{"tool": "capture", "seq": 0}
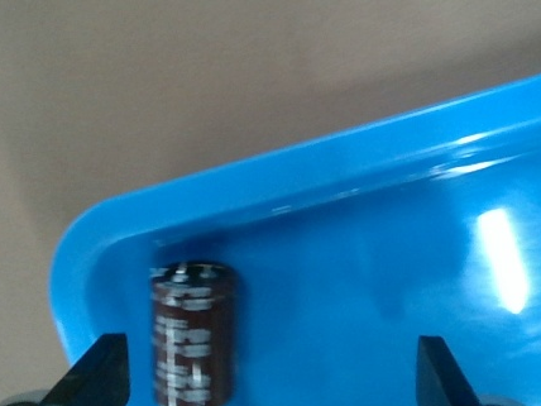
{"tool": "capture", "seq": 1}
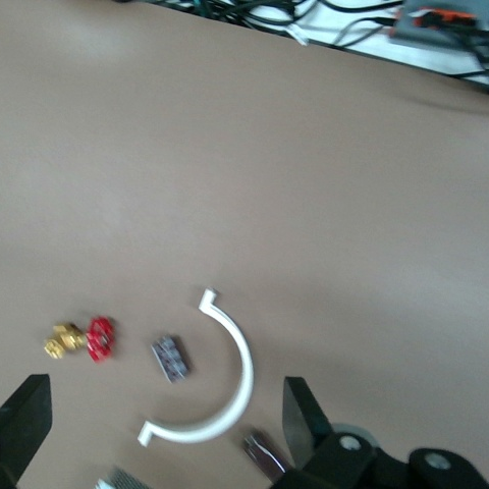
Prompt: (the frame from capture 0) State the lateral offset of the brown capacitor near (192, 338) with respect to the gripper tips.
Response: I'd say 0.025 metres left.

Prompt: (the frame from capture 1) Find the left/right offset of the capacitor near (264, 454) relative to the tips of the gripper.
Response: Something like 0.093 metres right.

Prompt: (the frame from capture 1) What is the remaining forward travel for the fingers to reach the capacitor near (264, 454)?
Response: 0.269 metres.

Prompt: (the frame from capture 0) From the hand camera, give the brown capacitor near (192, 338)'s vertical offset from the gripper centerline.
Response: Looks like 0.011 metres up.

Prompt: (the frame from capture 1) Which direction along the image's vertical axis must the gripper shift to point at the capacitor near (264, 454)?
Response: Down, as the camera sees it.

